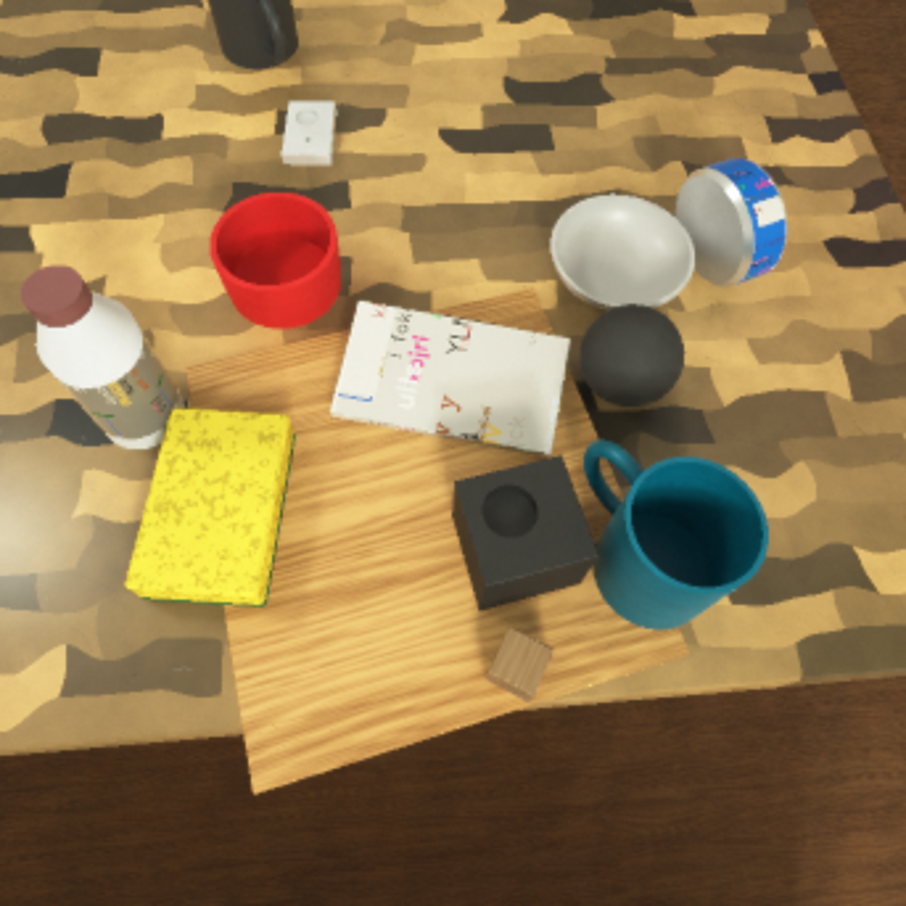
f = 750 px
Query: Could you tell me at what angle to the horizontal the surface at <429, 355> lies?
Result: 11 deg
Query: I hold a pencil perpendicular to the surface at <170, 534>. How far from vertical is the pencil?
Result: 0 deg
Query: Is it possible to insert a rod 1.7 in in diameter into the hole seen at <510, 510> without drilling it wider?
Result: nope
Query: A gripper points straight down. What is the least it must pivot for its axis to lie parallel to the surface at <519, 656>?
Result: 90 deg
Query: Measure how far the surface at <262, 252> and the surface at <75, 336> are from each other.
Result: 7.6 in
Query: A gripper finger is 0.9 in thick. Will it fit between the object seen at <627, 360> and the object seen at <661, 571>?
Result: yep
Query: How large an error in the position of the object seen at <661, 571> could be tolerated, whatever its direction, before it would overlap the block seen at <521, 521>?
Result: 0.4 in
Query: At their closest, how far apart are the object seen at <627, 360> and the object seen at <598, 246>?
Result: 0.4 in
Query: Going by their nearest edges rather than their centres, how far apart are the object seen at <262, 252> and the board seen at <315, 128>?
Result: 3.0 in
